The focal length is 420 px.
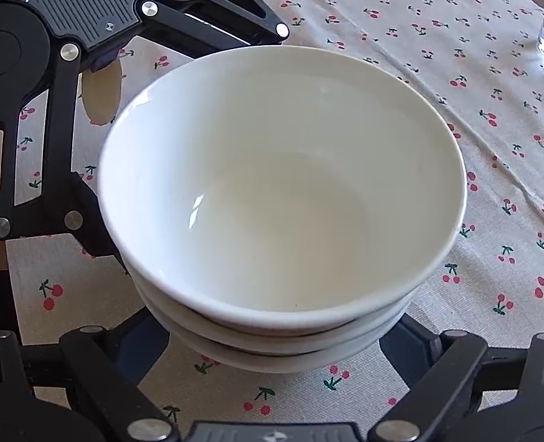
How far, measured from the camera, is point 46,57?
0.427ft

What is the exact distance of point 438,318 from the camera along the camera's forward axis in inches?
7.54

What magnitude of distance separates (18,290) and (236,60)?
0.16m

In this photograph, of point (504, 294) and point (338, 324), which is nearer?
point (338, 324)

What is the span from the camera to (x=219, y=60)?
0.450 ft

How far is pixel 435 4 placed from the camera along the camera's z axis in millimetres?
366

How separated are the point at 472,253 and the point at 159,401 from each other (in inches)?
6.86

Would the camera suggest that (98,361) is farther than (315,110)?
No

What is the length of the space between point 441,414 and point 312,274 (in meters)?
0.08

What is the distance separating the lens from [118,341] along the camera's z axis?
97mm

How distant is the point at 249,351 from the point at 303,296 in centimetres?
3.5

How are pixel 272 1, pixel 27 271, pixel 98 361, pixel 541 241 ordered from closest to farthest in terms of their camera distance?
pixel 98 361 → pixel 27 271 → pixel 541 241 → pixel 272 1

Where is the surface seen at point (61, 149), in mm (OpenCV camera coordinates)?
(-75, -25, 136)

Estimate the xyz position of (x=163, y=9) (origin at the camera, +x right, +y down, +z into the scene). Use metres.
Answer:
(-0.045, -0.087, 0.155)

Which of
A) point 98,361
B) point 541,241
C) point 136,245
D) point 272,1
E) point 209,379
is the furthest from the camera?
point 272,1

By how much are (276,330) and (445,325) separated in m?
0.13

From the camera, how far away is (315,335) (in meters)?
0.09

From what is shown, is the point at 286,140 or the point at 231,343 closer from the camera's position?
the point at 231,343

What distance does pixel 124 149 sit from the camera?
0.382 feet

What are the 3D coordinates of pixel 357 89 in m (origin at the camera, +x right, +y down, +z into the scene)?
(0.030, -0.046, 0.141)

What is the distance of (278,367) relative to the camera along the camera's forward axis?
103 mm

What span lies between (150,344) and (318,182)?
0.08 metres

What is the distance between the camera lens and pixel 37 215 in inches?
5.34
